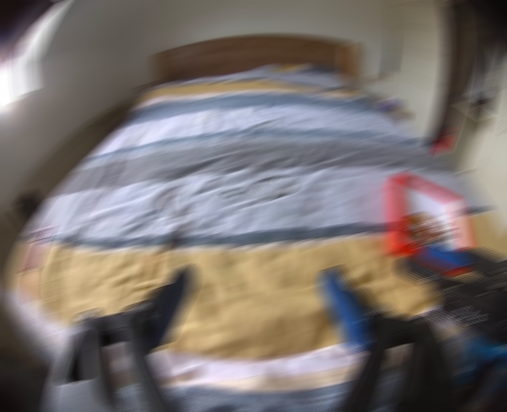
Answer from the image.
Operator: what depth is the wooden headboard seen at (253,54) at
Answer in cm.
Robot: It's about 128.6 cm away.
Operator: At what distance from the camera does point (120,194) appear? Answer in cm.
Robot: Point (120,194) sits about 41.2 cm away.
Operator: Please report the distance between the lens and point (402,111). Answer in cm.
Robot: 136.1 cm from the camera.
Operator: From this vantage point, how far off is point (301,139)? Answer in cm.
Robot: It's roughly 57.3 cm from the lens.
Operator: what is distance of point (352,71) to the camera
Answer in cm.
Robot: It's 132.8 cm away.
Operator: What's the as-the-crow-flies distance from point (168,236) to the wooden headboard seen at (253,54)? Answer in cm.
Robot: Straight line: 175.7 cm.
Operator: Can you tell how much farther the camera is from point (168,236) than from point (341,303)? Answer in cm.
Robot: It's 23.3 cm farther away.
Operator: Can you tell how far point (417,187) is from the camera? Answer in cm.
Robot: Around 36.1 cm.
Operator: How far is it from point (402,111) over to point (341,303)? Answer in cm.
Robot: My estimate is 219.6 cm.
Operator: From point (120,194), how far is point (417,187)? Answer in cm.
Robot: About 74.9 cm.
